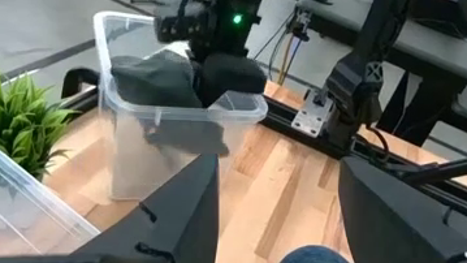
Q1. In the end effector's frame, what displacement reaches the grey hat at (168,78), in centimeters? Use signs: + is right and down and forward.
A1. -10.0, 8.4, 36.0

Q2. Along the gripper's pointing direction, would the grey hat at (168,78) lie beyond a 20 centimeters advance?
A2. yes

